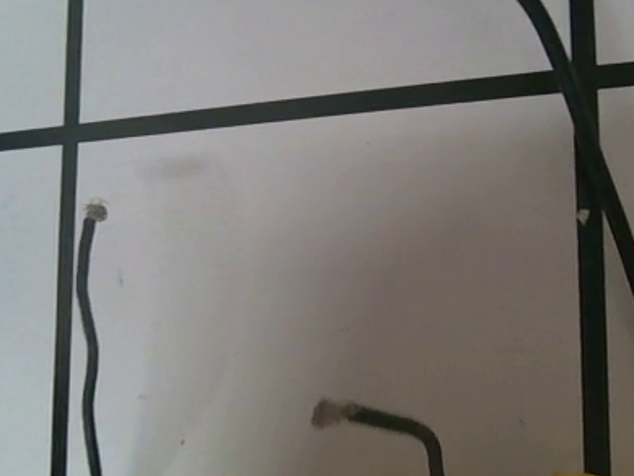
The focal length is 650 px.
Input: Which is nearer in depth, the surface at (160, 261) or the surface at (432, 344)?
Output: The surface at (432, 344).
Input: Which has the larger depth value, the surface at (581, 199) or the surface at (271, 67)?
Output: The surface at (271, 67).
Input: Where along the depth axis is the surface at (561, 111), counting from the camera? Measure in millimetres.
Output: 100 mm.
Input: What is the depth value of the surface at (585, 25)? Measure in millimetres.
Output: 101 mm.
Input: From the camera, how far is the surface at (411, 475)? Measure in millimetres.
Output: 102 mm.
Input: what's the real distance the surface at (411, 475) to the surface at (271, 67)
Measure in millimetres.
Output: 76 mm.
